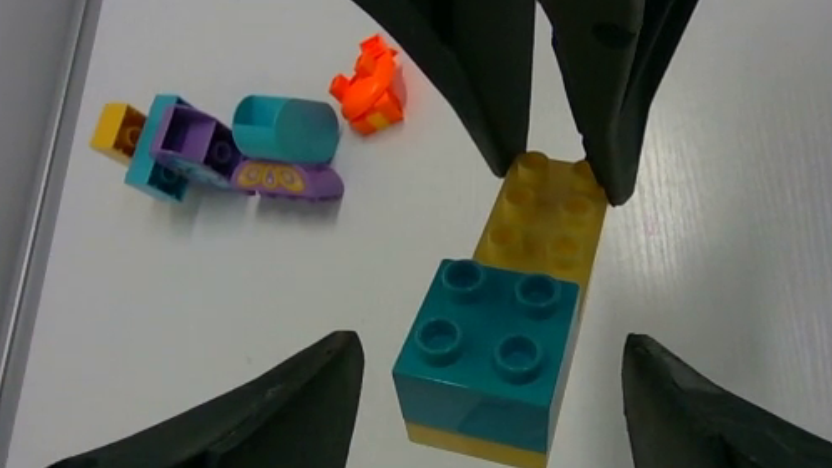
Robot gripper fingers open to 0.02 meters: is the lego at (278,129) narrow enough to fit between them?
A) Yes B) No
B
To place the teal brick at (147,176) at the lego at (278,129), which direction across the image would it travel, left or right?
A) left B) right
B
